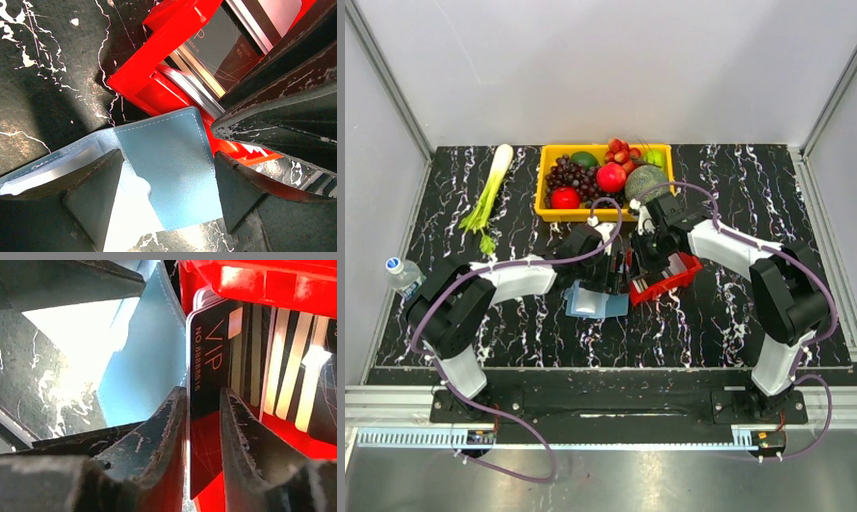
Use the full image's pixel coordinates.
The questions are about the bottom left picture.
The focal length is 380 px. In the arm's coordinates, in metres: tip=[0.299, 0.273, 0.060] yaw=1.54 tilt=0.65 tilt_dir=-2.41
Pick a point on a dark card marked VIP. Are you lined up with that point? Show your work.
Dark card marked VIP: pixel (210, 345)
Going straight down, the gripper lands at: (204, 397)
Gap right in the picture ≈ 0.007 m
Gap up in the picture ≈ 0.026 m
Picture right, in the arm's axes = (cos(yaw), sin(yaw)) = (cos(1.54), sin(1.54)) = (0.031, 1.000)
Picture up, in the arm's axes = (-sin(yaw), cos(yaw)) = (-1.000, 0.031)
Move = gap right × picture right + gap up × picture up = 0.007 × (0.031, 1.000) + 0.026 × (-1.000, 0.031) = (-0.026, 0.008) m
Target = tip + move = (0.299, 0.273) + (-0.026, 0.008) = (0.273, 0.281) m
Distance to move = √((-0.026)² + 0.008²) = 0.027 m
Lined up (within 0.02 m)? 0.027 ≥ 0.02, so no
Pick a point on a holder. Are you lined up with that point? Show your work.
Holder: pixel (152, 354)
Going straight down, the gripper lands at: (204, 397)
Gap right in the picture ≈ -0.042 m
Gap up in the picture ≈ -0.001 m
Picture right, in the arm's axes = (cos(yaw), sin(yaw)) = (cos(1.54), sin(1.54)) = (0.031, 1.000)
Picture up, in the arm's axes = (-sin(yaw), cos(yaw)) = (-1.000, 0.031)
Move = gap right × picture right + gap up × picture up = -0.042 × (0.031, 1.000) + (-0.001) × (-1.000, 0.031) = (0.000, -0.042) m
Target = tip + move = (0.299, 0.273) + (0.000, -0.042) = (0.299, 0.231) m
Distance to move = √(0.000² + (-0.042)²) = 0.042 m
Lined up (within 0.02 m)? 0.042 ≥ 0.02, so no
